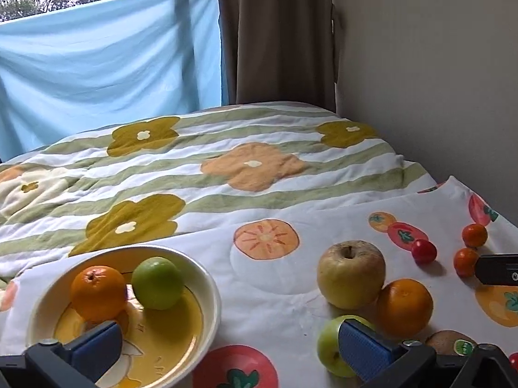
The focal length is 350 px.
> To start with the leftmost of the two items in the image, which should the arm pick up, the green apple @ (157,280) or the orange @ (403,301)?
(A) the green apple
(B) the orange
A
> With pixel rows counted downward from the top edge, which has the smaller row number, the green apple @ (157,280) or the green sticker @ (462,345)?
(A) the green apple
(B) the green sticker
A
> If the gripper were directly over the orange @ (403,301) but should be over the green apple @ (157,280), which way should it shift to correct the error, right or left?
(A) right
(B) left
B
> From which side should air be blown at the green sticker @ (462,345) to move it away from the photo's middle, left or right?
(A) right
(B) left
B
